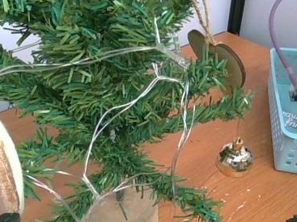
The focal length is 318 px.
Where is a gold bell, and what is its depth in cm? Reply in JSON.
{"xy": [234, 158], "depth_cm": 32.3}
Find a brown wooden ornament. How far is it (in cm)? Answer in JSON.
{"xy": [220, 57], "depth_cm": 26.3}
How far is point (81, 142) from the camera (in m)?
0.267
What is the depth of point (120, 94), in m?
0.282
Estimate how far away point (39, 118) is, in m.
0.252
